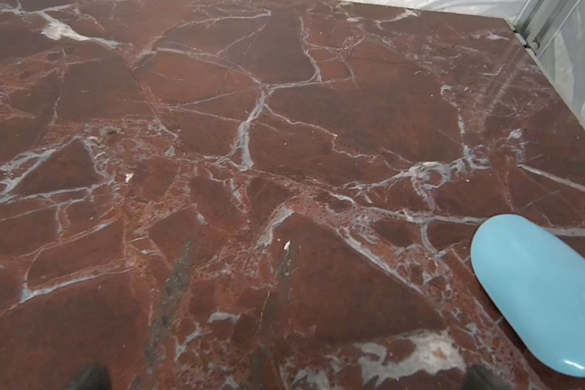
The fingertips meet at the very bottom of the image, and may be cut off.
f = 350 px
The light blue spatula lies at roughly 167 millimeters from the camera.
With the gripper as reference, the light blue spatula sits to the right.
